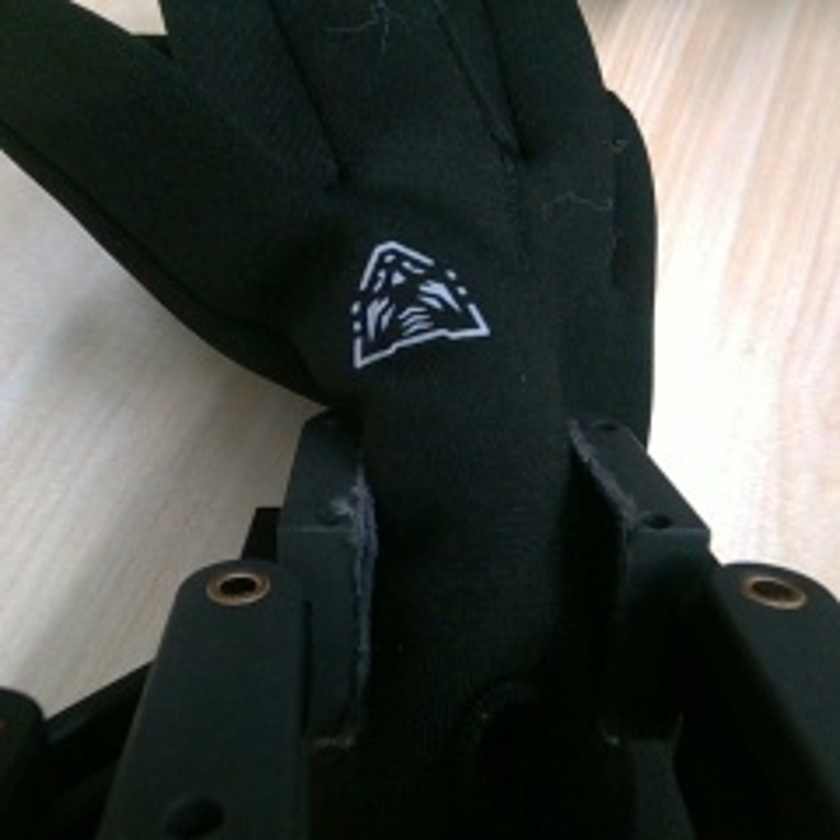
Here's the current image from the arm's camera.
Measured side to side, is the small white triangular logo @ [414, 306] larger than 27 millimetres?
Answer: Nope
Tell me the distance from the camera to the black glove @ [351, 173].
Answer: Around 105 millimetres.
